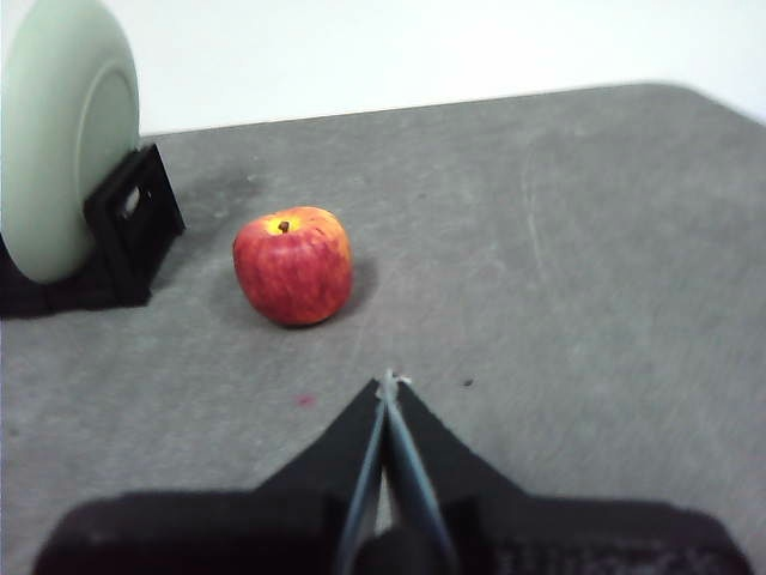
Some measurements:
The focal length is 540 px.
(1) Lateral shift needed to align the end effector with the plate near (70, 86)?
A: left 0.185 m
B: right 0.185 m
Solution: A
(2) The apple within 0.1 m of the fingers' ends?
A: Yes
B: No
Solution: B
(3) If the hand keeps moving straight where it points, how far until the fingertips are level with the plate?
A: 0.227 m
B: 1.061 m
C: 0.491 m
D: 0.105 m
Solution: A
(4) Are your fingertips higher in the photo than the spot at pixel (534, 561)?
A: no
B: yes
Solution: B
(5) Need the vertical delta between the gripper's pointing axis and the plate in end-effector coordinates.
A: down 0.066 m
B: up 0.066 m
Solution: B
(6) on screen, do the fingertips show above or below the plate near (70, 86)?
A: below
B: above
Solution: A
